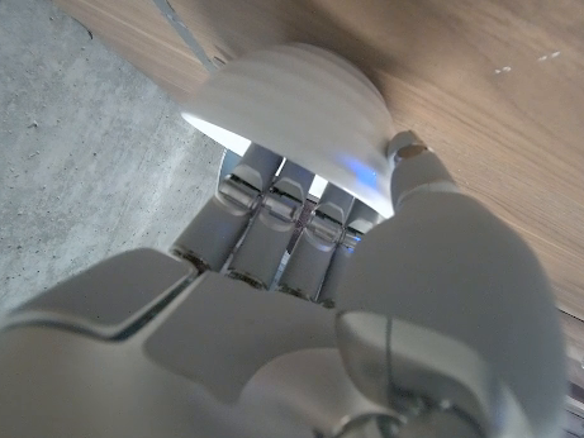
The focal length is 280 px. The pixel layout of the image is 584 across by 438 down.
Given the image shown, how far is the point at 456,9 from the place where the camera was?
90mm

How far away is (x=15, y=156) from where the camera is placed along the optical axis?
42.0 cm

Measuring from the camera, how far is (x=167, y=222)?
86.5cm

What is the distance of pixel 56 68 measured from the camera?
418 millimetres

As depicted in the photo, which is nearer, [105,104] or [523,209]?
[523,209]

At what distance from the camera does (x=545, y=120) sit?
0.365 ft

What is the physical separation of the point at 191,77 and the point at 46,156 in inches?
9.86

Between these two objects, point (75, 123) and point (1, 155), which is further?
point (75, 123)

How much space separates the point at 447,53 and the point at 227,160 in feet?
2.356

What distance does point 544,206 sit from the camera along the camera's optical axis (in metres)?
0.190

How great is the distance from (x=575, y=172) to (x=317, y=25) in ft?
0.507

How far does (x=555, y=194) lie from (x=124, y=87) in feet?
2.010

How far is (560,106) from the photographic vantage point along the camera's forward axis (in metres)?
0.100

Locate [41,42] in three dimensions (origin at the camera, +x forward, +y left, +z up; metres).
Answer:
(0.390, 0.298, 0.197)

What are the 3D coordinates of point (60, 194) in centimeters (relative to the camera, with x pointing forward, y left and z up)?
(50.3, 36.2, 3.5)

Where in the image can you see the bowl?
(299, 101)

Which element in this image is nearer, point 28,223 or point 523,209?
point 523,209

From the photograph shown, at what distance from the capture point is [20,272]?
1.644ft
